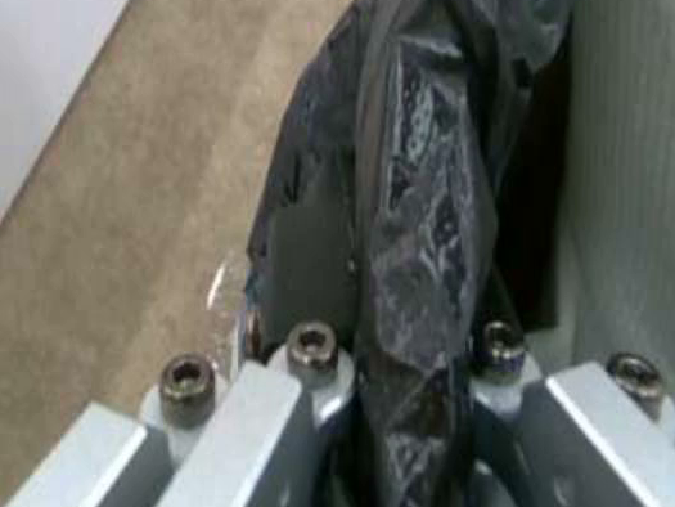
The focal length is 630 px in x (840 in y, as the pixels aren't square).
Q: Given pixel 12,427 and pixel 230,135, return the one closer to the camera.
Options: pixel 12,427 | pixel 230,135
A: pixel 12,427
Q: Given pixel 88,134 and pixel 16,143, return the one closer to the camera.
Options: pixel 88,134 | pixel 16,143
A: pixel 16,143
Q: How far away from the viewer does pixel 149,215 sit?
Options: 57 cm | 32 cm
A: 57 cm
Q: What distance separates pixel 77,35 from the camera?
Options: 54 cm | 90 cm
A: 54 cm
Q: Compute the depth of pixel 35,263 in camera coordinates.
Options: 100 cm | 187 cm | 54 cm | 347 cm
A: 54 cm
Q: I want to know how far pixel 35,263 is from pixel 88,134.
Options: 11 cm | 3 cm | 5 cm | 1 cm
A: 11 cm
